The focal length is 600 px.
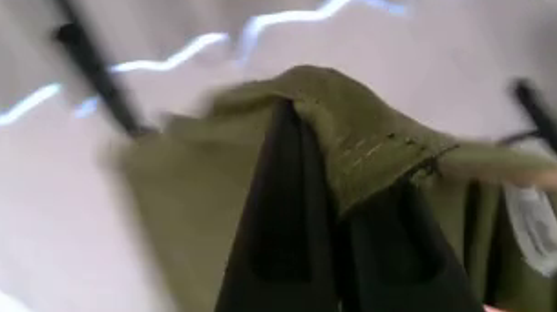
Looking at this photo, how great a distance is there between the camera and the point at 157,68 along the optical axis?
148.6cm

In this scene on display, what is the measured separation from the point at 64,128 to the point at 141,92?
204 millimetres

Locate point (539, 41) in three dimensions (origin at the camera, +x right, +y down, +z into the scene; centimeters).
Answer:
(61.4, -27.1, 137.8)

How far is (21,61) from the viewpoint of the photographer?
1.365 metres

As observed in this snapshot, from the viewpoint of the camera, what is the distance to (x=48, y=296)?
1231mm

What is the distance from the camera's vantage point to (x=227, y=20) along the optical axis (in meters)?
1.384

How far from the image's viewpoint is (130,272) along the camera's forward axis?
1234 mm

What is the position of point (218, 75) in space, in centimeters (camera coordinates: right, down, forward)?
(-14.7, -19.9, 145.4)

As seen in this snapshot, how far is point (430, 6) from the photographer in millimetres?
1470

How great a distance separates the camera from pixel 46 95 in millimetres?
1471

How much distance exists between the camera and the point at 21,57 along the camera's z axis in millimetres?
1355

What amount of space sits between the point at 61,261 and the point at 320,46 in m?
0.773

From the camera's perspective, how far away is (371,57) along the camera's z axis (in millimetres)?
1417

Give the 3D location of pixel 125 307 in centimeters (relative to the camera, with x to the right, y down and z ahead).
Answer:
(-30.5, 30.1, 120.1)

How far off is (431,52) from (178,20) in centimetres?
61.0
